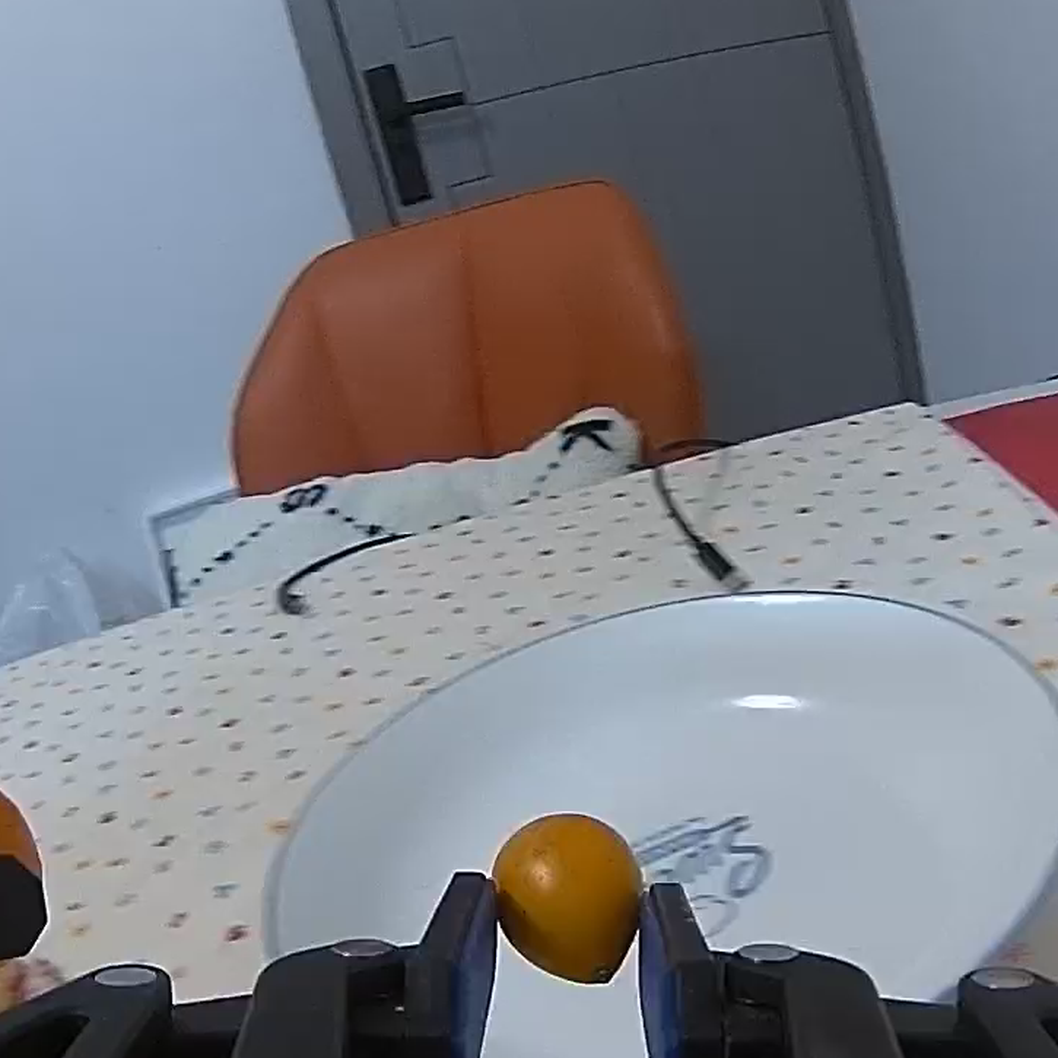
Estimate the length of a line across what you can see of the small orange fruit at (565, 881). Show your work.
Real span ≈ 2.2 cm
Edges: (557, 977), (572, 814)
Span in the image = √((572 − 557)² + (977 − 814)²) = 164 px
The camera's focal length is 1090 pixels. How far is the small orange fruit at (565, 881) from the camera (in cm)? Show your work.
Distance = focal length × real span ÷ span in the image = 1090 × 2.2 ÷ 164 = 14.6 cm
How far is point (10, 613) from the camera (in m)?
1.599
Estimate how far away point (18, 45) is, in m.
1.459
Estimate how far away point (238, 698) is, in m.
0.486
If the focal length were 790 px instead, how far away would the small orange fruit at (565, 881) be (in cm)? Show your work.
Distance = focal length × real span ÷ span in the image = 790 × 2.2 ÷ 164 = 10.6 cm
